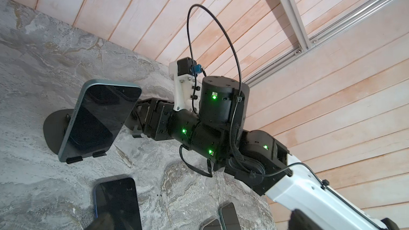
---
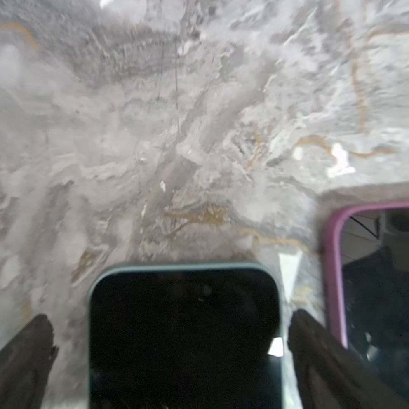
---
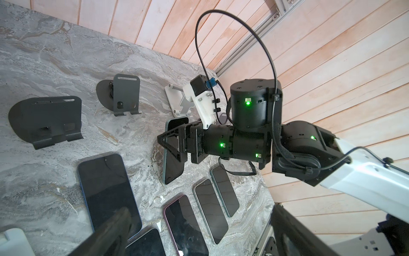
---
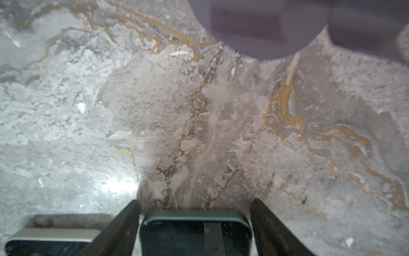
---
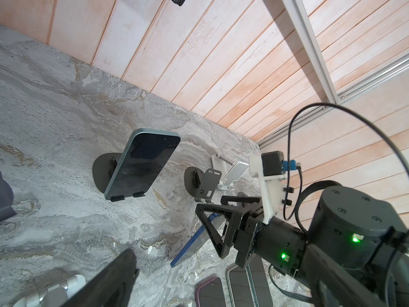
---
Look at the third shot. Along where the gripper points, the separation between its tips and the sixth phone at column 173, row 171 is 222 mm.
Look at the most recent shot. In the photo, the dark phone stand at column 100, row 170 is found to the left of the gripper.
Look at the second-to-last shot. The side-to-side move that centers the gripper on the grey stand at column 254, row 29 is 34 mm to the right.
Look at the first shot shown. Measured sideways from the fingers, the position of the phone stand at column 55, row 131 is 229 mm to the left.
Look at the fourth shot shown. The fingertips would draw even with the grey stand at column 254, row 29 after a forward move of 28 mm.
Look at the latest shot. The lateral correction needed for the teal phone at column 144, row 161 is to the left.
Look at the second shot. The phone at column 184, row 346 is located 14 mm from the end effector's fingertips.
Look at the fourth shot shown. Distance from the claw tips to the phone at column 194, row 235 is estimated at 14 mm.
